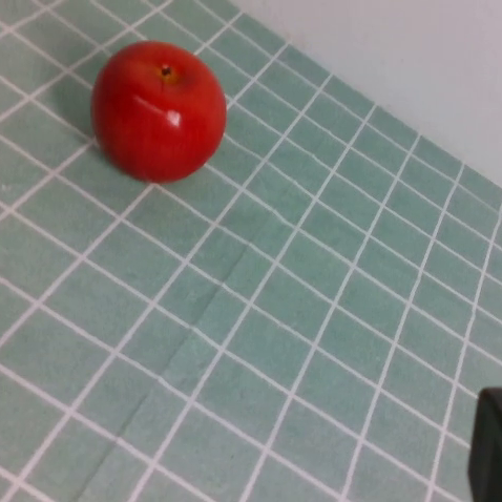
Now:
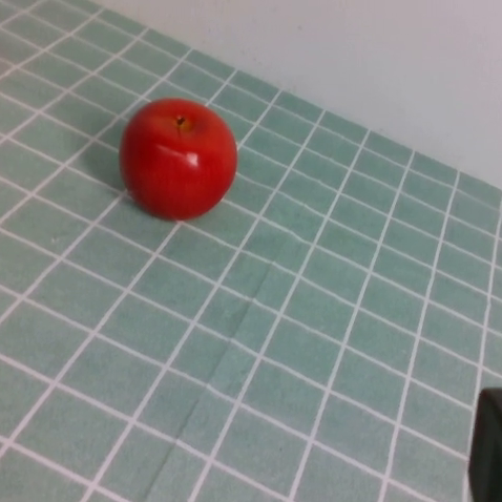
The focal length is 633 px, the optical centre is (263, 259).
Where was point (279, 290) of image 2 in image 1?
[254, 275]
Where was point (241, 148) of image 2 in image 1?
[232, 106]
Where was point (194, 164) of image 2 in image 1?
[175, 124]
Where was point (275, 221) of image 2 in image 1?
[259, 195]
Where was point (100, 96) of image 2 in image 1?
[82, 22]
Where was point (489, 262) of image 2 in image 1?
[480, 268]
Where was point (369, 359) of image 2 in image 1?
[339, 364]
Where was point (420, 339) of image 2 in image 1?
[396, 347]
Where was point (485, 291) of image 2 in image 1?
[471, 300]
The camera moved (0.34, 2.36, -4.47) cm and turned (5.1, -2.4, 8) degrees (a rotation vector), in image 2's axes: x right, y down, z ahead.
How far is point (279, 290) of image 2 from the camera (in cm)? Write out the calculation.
In image 1: (254, 275)
Lens distortion: small
With the camera's turn undone = (254, 275) rotated by (-5.1, 2.4, -8) degrees = (287, 331)
Parallax in y = 331 - 290 = 41 px
Pixels from centre = 331 - 259 = 72 px
Depth = (focal length * move down - pixels from centre * move ahead) / parallax = (633 * 2.36 - 72 * (-4.47)) / 41 = (1493.88 - (-321.84)) / 41 = 1815.72 / 41 = 44.3 cm
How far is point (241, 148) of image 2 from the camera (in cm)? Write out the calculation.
In image 1: (232, 106)
Lens distortion: small
With the camera's turn undone = (232, 106) rotated by (-5.1, 2.4, -8) degrees = (242, 168)
Parallax in y = 168 - 148 = 20 px
Pixels from centre = 168 - 259 = -91 px
Depth = (focal length * move down - pixels from centre * move ahead) / parallax = (633 * 2.36 - (-91) * (-4.47)) / 20 = (1493.88 - 406.77) / 20 = 1087.11 / 20 = 54.4 cm
